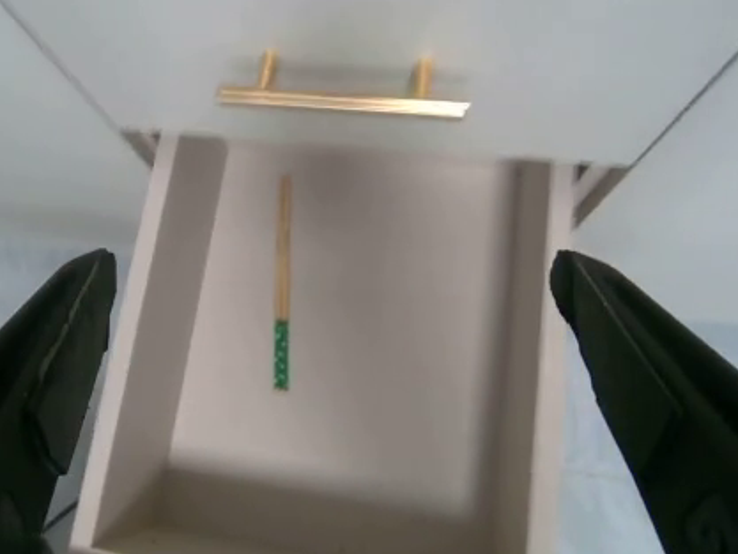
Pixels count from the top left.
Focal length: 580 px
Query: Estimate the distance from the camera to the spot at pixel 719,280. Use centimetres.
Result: Roughly 71.2 cm
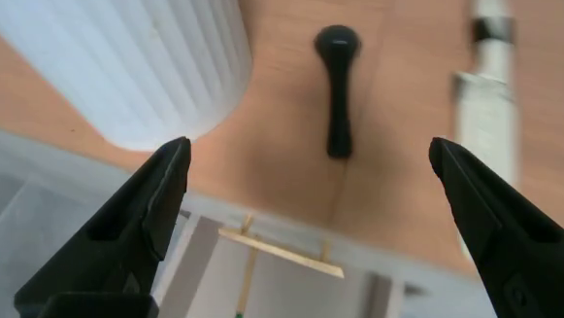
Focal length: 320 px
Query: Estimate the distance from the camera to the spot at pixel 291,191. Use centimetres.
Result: Roughly 25.5 cm
